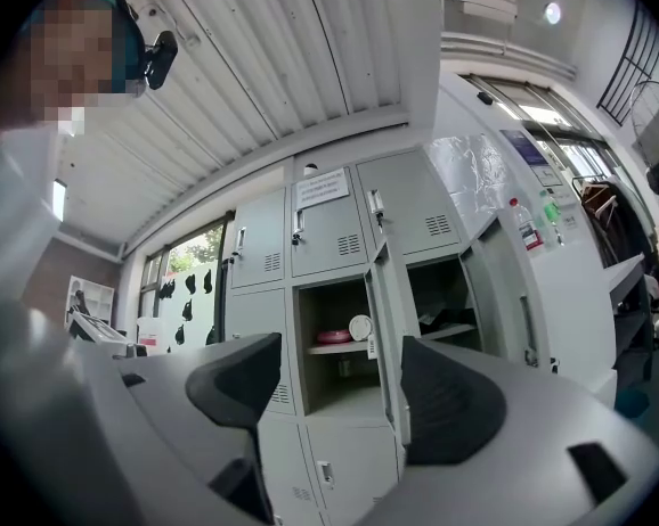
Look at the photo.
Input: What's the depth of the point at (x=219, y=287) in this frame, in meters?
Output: ~1.601 m
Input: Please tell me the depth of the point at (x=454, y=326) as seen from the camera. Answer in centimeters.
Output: ~44.1 cm
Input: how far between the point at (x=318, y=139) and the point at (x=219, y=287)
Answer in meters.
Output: ~1.710 m
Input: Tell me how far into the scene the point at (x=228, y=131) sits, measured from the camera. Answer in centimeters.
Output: ~124.8 cm
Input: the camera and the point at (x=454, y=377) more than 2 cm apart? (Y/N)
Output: Y
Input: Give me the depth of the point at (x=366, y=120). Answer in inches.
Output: ~46.0 in
